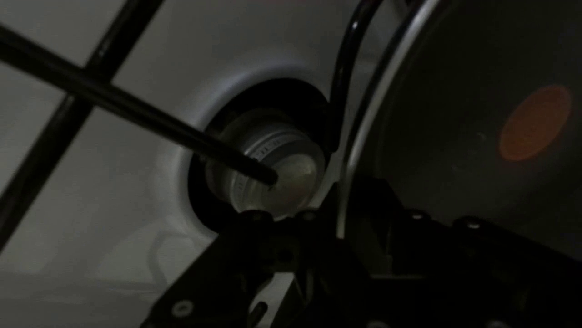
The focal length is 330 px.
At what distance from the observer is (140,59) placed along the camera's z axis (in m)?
0.125

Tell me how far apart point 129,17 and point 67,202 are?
0.085 m

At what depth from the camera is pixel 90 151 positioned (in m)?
0.126

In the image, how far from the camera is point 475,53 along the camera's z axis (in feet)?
0.455

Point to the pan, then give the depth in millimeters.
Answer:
(436, 113), 152 millimeters

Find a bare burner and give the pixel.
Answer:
(281,181)

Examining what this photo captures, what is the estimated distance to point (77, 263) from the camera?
14.2 centimetres

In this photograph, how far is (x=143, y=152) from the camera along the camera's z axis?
0.141m

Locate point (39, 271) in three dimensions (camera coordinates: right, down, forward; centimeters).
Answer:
(-10.0, 4.2, 13.2)

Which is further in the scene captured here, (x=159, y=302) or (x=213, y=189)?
(x=213, y=189)

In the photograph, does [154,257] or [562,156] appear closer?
[154,257]

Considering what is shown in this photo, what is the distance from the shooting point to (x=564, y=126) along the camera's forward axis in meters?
0.184

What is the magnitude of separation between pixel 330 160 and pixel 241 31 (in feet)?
0.347

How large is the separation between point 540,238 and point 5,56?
0.274 metres

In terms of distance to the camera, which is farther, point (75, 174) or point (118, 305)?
point (118, 305)

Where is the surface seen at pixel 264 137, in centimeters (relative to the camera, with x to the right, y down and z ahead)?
(-1.5, -1.5, 17.5)

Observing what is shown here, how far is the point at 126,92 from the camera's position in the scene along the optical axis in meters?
0.082

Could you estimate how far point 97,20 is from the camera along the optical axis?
10.8cm
